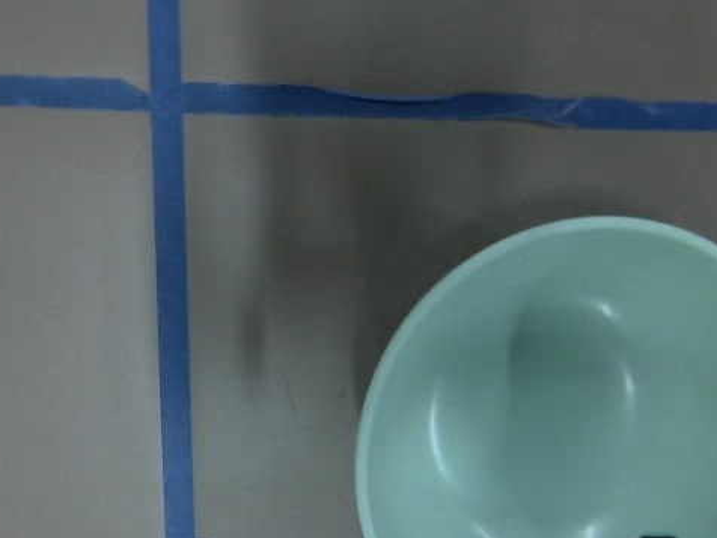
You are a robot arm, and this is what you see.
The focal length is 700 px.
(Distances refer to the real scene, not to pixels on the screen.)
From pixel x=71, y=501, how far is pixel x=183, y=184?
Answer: Roughly 0.114 metres
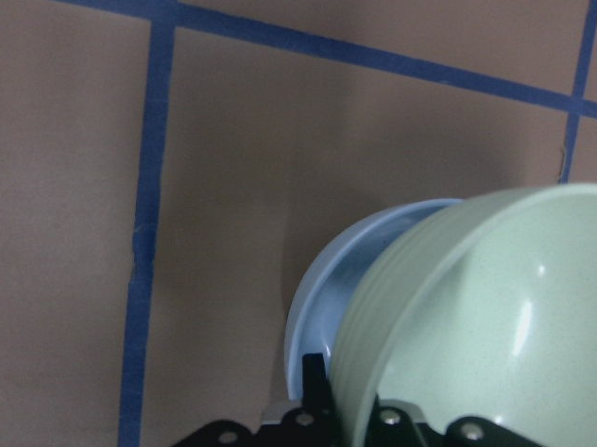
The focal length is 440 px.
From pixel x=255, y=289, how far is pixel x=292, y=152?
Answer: Roughly 0.071 metres
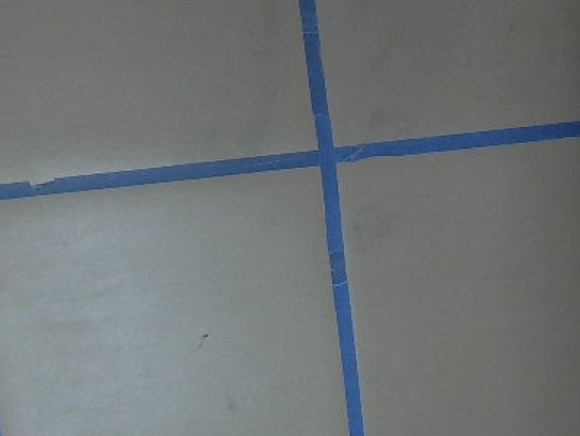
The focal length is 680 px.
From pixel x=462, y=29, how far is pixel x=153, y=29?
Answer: Roughly 0.193 metres
